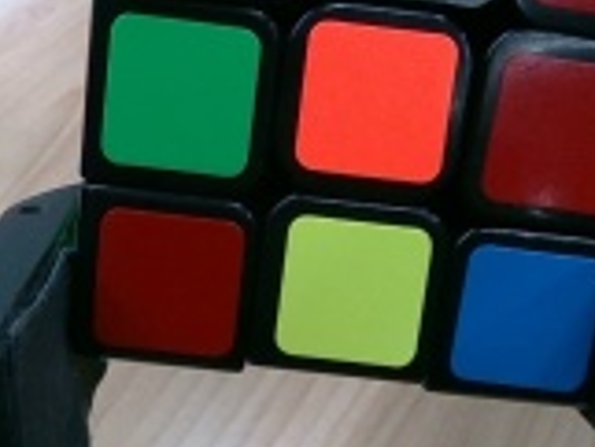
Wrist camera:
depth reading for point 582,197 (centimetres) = 9
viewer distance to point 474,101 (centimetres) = 9
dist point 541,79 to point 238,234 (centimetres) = 4
